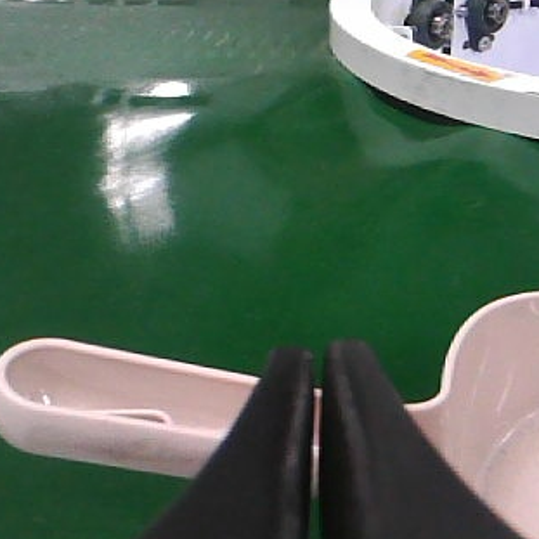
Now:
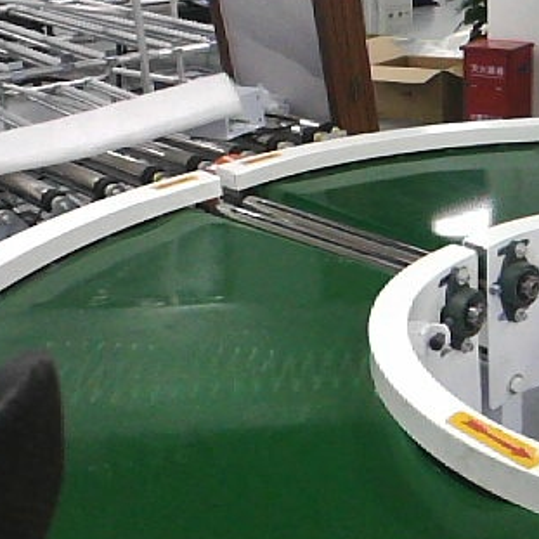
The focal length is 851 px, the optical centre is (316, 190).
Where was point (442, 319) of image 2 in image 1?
[406, 24]
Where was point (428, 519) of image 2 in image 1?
[381, 135]
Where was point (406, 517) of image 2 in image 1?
[359, 134]
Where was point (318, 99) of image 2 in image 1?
out of view
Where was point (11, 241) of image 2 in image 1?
out of view
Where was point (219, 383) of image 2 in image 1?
[170, 52]
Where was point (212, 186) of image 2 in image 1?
out of view
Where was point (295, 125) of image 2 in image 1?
out of view
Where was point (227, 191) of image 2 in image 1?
out of view
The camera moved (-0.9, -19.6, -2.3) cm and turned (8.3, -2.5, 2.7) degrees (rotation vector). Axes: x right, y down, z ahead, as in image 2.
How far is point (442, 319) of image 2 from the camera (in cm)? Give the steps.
In image 1: (406, 24)
Lens distortion: small
Corrected for the turn = (406, 24) rotated by (-8.3, 2.5, -2.7) degrees = (437, 144)
Shift in y = 144 - 319 = -175 px
Pixels from centre = 144 - 190 = -46 px
Depth = (focal length * move down - pixels from centre * move ahead) / shift = (851 * (-19.6) - (-46) * (-2.3)) / (-175) = (-16679.6 - 105.8) / (-175) = -16785.4 / (-175) = 95.9 cm
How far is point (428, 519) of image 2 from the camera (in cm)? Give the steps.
In image 1: (381, 135)
Lens distortion: small
Corrected for the turn = (381, 135) rotated by (-8.3, 2.5, -2.7) degrees = (419, 255)
Shift in y = 255 - 519 = -264 px
Pixels from centre = 255 - 190 = 65 px
Depth = (focal length * move down - pixels from centre * move ahead) / shift = (851 * (-19.6) - 65 * (-2.3)) / (-264) = (-16679.6 - (-149.5)) / (-264) = -16530.1 / (-264) = 62.6 cm
